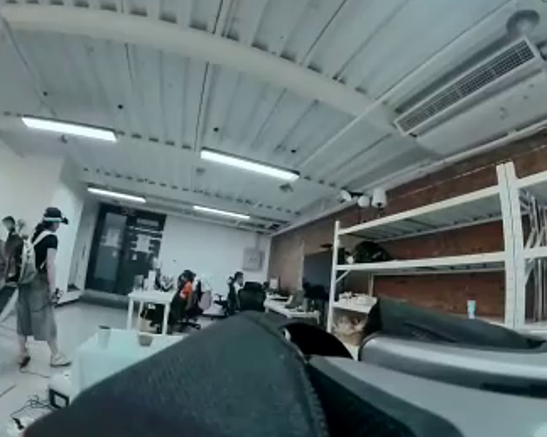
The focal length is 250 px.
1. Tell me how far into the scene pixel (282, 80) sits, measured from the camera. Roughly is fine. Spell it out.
one hundred ninety centimetres
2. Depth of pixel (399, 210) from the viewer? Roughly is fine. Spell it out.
two hundred ninety-three centimetres
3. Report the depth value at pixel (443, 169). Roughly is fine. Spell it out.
two hundred thirty-seven centimetres
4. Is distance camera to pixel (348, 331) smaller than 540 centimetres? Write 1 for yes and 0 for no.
1
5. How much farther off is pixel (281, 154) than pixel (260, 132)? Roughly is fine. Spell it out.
forty-six centimetres
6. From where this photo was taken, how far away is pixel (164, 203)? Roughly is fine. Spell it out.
five hundred thirty centimetres
